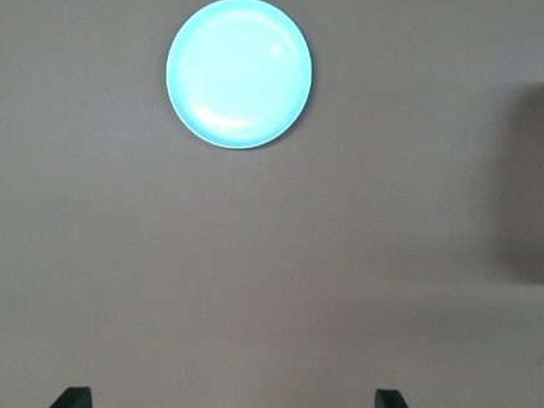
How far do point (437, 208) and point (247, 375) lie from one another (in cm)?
34.3

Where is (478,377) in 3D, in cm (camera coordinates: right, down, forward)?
(28.0, 23.6, 63.6)

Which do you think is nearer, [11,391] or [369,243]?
[369,243]

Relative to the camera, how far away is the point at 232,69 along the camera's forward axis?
62.4 cm

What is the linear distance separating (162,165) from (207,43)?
0.17m

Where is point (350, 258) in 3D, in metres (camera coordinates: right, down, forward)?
(0.105, 0.073, 0.636)

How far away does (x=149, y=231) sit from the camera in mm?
650

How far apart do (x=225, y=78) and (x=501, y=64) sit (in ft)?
1.14

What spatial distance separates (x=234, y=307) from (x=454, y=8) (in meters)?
0.48

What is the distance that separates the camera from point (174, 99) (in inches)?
24.44

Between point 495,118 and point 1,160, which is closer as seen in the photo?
point 495,118

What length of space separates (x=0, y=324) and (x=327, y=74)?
57.8 centimetres

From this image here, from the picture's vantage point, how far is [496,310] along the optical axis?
629mm

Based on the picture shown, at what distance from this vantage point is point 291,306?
645 mm

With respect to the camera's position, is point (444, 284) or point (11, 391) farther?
point (11, 391)

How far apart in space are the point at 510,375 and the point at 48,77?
74.0 cm

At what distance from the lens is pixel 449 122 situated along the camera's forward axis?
0.62 m

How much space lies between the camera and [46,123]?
649 mm

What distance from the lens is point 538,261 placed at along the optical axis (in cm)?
62.2

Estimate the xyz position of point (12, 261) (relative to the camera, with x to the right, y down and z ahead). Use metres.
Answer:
(-0.368, 0.082, 0.665)

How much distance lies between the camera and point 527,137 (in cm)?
61.4
